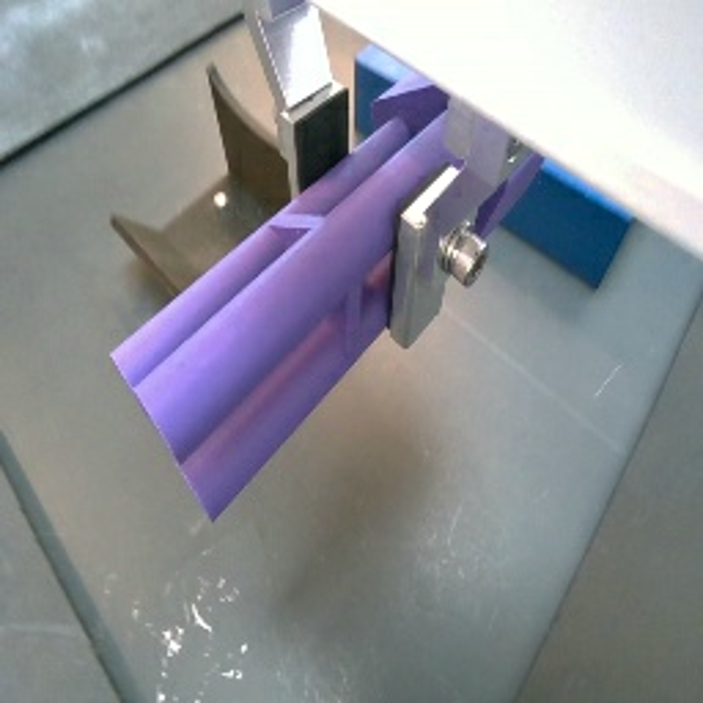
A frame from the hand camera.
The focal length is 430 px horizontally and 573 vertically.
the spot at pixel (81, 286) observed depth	0.319 m.
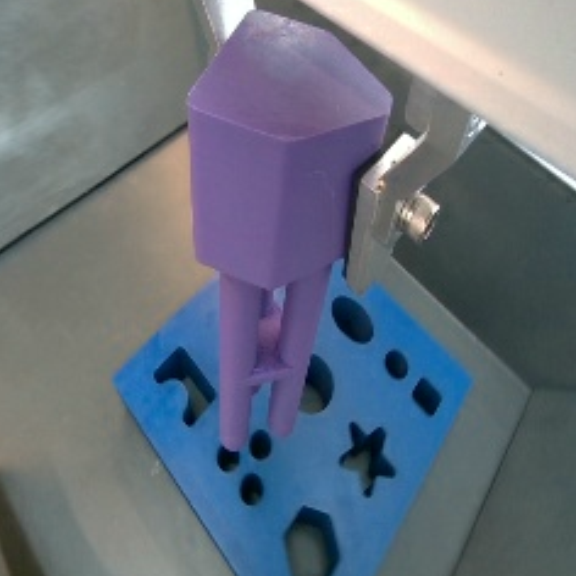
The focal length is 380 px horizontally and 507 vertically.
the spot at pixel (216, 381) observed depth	0.328 m.
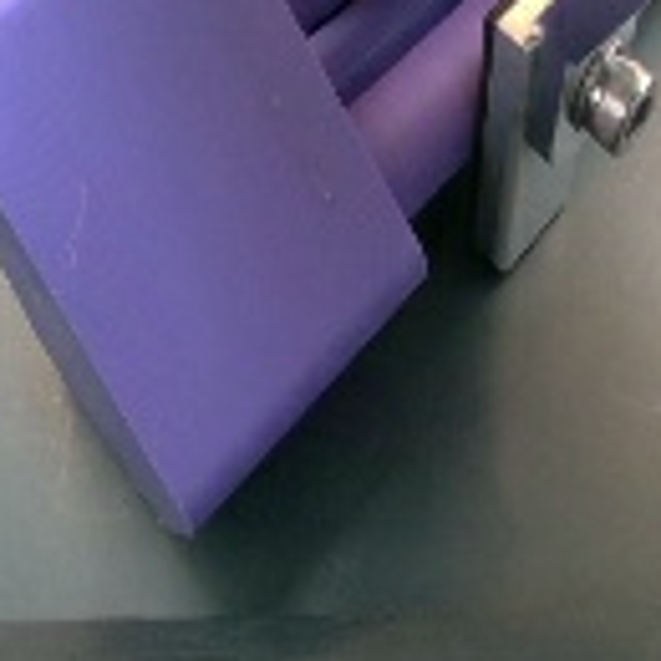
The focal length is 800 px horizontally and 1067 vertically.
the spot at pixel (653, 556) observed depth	0.115 m.
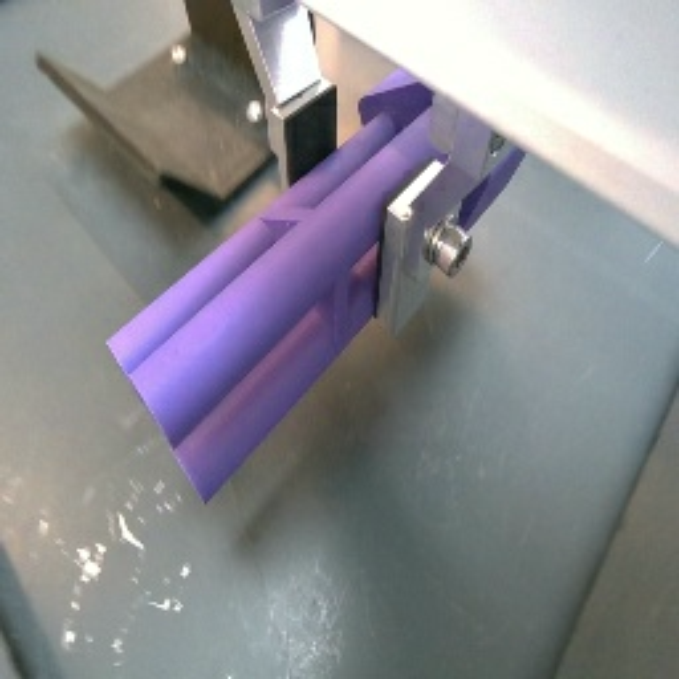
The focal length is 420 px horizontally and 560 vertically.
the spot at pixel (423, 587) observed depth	0.143 m.
